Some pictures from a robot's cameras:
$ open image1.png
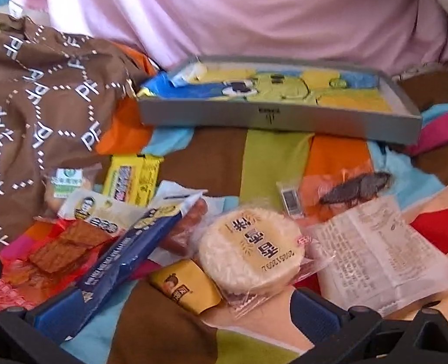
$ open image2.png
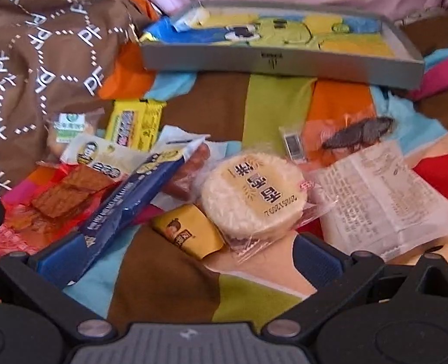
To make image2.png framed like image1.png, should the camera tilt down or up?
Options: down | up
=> up
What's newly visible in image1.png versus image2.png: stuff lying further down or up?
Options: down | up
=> up
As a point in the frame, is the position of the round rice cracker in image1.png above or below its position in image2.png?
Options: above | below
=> below
